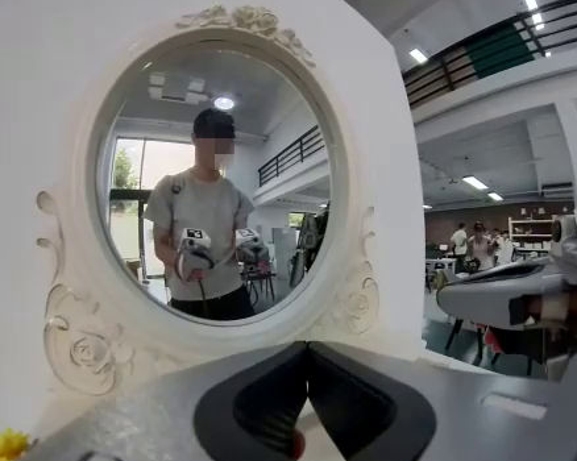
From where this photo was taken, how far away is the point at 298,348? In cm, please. 9.2 cm.
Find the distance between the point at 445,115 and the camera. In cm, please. 193.8 cm.
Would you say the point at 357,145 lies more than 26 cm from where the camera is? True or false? True.
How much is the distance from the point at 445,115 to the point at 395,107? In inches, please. 92.0 in.
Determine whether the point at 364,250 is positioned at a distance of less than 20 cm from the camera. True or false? False.
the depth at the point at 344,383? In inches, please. 2.6 in.
